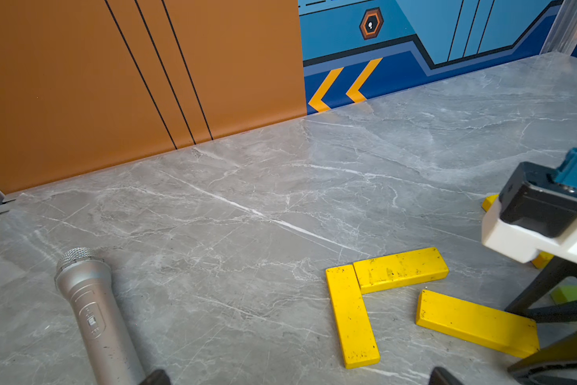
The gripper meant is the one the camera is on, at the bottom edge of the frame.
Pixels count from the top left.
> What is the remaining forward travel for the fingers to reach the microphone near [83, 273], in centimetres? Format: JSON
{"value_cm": 17}
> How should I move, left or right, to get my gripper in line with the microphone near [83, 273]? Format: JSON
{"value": "left"}
